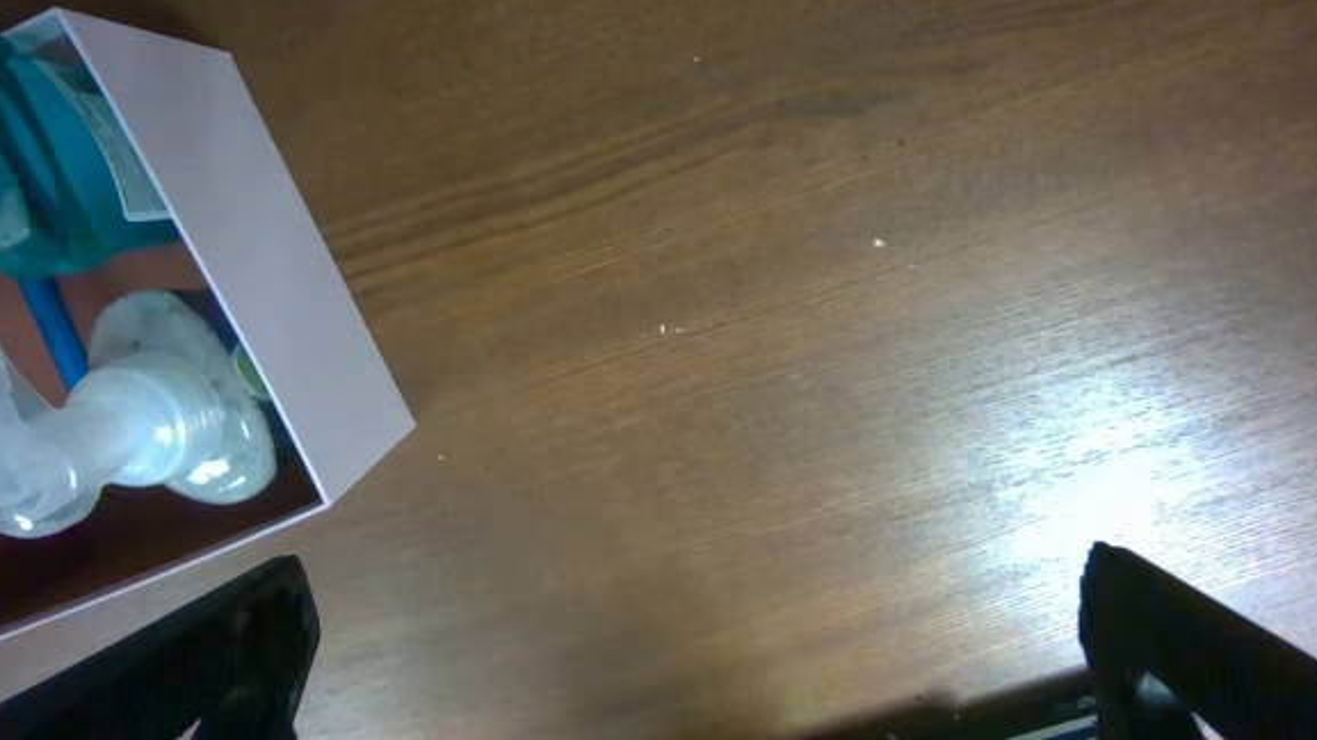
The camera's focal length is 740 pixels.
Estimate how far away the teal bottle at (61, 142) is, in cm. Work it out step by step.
Physical size ≈ 6.8 cm
Edge pixels: (61, 62), (61, 272)
Size in pixels = 272 − 62 = 210 px
Depth = focal length × physical size ÷ size in pixels = 740 × 6.8 ÷ 210 = 24.0 cm
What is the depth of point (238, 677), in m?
0.081
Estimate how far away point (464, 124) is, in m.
0.335
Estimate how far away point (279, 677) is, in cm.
8.9
